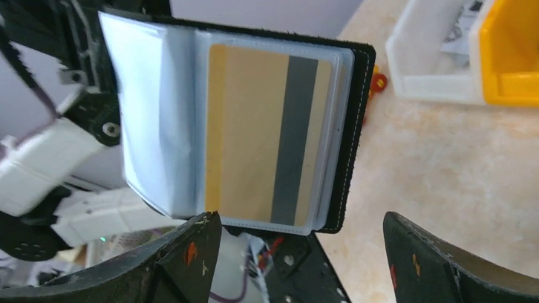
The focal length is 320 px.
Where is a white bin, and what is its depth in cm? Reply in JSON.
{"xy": [429, 77], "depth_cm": 34.6}
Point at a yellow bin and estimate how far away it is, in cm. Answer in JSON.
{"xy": [531, 77], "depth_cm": 25.5}
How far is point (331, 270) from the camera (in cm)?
40.8
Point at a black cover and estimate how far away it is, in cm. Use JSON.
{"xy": [364, 51], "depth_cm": 14.6}
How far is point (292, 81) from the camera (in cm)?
14.5
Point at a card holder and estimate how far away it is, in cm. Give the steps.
Pixel: (243, 127)
Endpoints: (121, 111), (357, 143)
Apparent size = sqrt((357 - 121)^2 + (143 - 111)^2) = 238 px
Physical size: about 12.4 cm
Distance from the camera = focal length * physical size / apparent size = 320 * 12.4 / 238 = 16.7 cm
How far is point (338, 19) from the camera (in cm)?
69.6
